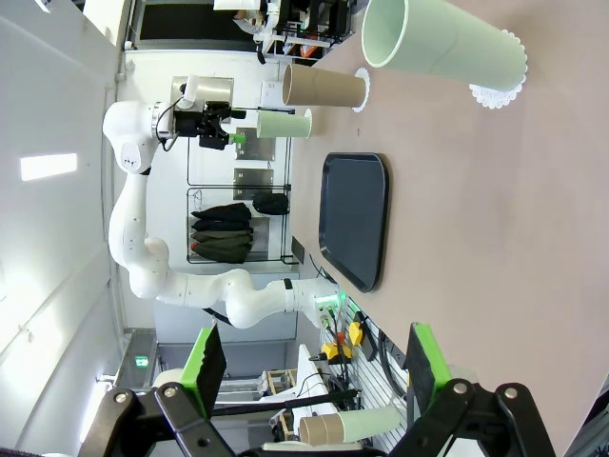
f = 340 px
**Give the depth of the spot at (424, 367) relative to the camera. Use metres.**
Roughly 0.107 metres from the viewpoint.

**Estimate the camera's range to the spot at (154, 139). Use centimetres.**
Roughly 75.0 centimetres from the viewpoint.

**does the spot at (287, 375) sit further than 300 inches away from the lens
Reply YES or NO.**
NO.

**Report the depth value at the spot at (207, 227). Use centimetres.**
433.3 centimetres or so.

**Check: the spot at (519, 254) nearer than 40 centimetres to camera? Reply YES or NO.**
YES.

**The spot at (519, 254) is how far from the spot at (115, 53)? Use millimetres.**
Roughly 4929 millimetres in a straight line.

